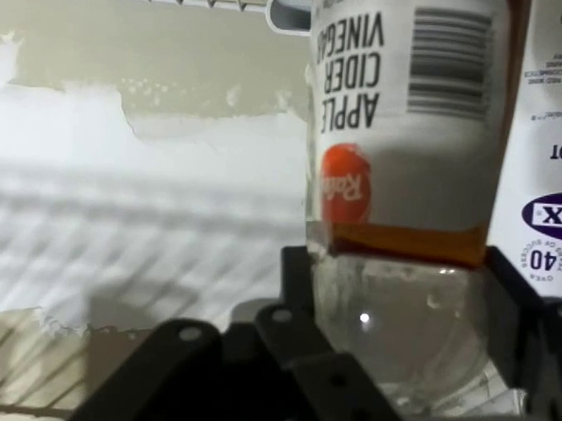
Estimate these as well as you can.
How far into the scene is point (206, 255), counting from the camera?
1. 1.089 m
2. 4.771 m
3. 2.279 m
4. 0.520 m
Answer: 4. 0.520 m
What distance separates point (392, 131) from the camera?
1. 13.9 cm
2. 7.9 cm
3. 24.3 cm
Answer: 1. 13.9 cm
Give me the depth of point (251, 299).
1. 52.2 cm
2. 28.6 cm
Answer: 1. 52.2 cm
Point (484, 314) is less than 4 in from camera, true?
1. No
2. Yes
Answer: 1. No
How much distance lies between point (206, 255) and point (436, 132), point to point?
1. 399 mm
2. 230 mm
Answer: 1. 399 mm
